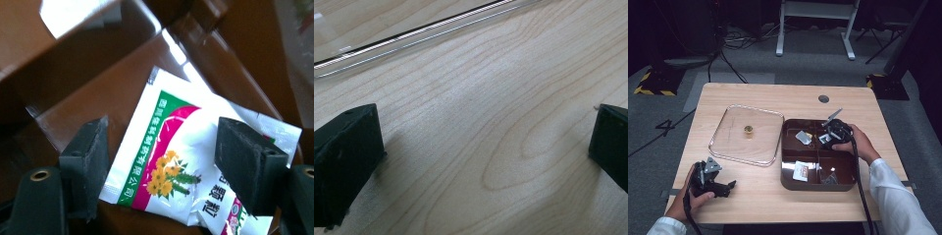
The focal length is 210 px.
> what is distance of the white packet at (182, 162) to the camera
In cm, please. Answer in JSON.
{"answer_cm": 10.4}
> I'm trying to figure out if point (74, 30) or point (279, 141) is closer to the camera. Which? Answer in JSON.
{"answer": "point (74, 30)"}
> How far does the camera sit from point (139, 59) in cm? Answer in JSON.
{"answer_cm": 11.4}
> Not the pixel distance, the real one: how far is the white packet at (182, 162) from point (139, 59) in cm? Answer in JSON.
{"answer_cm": 5.8}
